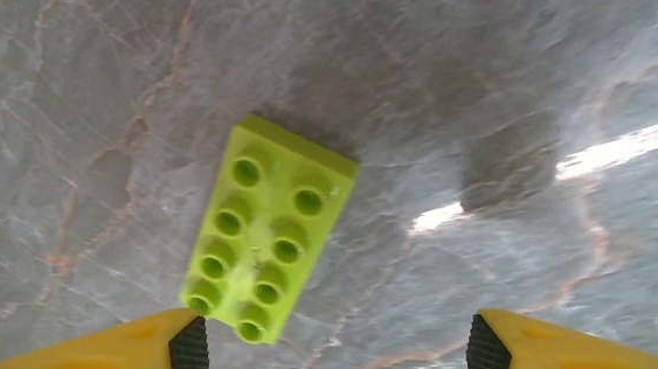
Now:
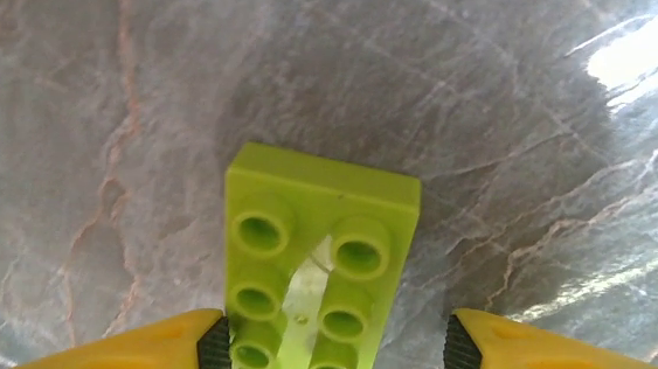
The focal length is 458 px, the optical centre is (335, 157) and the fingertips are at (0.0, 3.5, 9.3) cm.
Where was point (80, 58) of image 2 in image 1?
[148, 27]
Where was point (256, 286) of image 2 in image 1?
[231, 212]
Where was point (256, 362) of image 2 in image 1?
[215, 272]
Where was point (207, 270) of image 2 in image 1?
[191, 203]
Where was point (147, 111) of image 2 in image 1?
[185, 75]
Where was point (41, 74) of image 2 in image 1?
[115, 30]
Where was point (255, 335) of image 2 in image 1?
[219, 251]
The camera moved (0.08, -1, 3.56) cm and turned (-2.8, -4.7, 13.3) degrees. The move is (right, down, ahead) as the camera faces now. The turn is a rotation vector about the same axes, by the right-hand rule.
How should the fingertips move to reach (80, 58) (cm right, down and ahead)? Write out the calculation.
Match in image 1: (148, 27)
Lens distortion: small
Without the rotation = (148, 27) rotated by (2.8, 4.7, -13.3) degrees = (162, 49)
Parallax in x = 162 - 80 = 82 px
Pixels from centre = 162 - 335 = -173 px
Depth = (focal length * move right - pixels from centre * move ahead) / parallax = (458 * 0.08 - (-173) * 3.56) / 82 = (36.64 - (-615.88)) / 82 = 652.52 / 82 = 8.0 cm
Right of the camera = (x - centre x) * depth / focal length = (80 - 335) * 8.0 / 458 = -4.5 cm
Down from the camera = (y - centre y) * depth / focal length = (58 - 157) * 8.0 / 458 = -1.7 cm
Offset = (right, down, depth) - fingertips = (-4.5, -1.7, 8.0) - (0.0, 3.5, 9.3) = (-4.5, -5.2, -1.3) cm
Between the fingers? no
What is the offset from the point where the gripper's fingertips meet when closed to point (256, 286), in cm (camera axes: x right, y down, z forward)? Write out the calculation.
Match in image 1: (231, 212)
Lens distortion: small
Without the rotation = (231, 212) rotated by (2.8, 4.7, -13.3) degrees = (283, 207)
Parallax in y = 207 - 286 = -79 px
Pixels from centre = 207 - 157 = 50 px
Depth = (focal length * move down - pixels from centre * move ahead) / parallax = (458 * (-1) - 50 * 3.56) / (-79) = (-458 - 178) / (-79) = -636 / (-79) = 8.1 cm
Right of the camera = (x - centre x) * depth / focal length = (256 - 335) * 8.1 / 458 = -1.4 cm
Down from the camera = (y - centre y) * depth / focal length = (286 - 157) * 8.1 / 458 = 2.3 cm
Offset = (right, down, depth) - fingertips = (-1.4, 2.3, 8.1) - (0.0, 3.5, 9.3) = (-1.4, -1.2, -1.2) cm
Between the fingers? maybe
